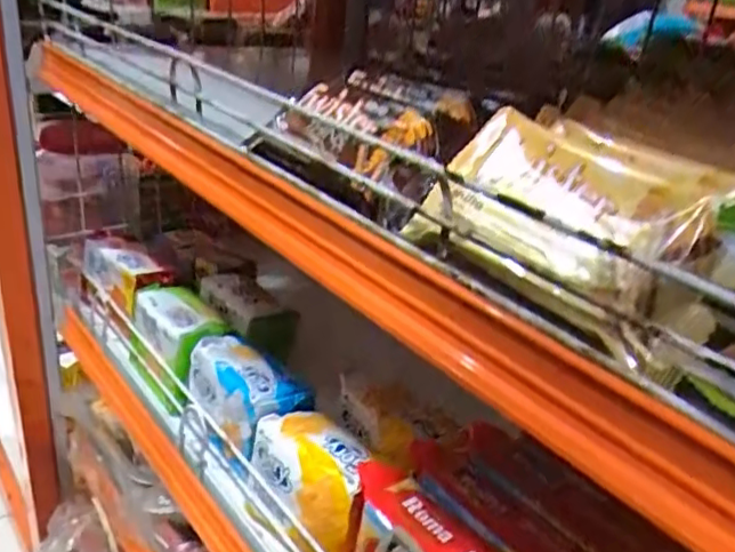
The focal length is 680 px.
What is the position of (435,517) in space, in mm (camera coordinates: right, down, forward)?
(43, 153, 435)

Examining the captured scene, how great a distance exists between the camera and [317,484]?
0.493 m

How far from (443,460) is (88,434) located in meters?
0.524

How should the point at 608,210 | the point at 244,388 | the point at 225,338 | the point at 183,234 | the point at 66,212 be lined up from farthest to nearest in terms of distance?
the point at 66,212 → the point at 183,234 → the point at 225,338 → the point at 244,388 → the point at 608,210

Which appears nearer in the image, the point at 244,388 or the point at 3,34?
the point at 244,388

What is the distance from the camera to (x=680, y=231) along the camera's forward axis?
0.794ft

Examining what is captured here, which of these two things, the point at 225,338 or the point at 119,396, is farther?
the point at 119,396

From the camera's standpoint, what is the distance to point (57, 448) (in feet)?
3.221

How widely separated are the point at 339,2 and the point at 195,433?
2.012 ft

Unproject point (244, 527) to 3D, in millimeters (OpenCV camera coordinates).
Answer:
(-99, 203, 553)

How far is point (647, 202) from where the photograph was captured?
25.1 centimetres

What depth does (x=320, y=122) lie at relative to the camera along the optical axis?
37.4 centimetres

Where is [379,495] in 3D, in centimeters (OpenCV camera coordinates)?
(0.8, 14.2, 44.2)

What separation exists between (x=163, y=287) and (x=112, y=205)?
31.8 centimetres

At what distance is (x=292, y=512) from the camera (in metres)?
0.501

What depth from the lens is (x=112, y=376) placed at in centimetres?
77.8

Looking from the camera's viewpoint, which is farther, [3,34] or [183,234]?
[183,234]

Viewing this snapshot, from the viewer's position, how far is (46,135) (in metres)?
0.914

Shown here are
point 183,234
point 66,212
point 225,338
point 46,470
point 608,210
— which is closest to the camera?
point 608,210

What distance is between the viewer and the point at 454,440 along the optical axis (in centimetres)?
52.1

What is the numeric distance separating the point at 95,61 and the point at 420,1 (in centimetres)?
47.2

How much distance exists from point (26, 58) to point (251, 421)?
0.531 meters

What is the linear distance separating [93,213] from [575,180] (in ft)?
3.097
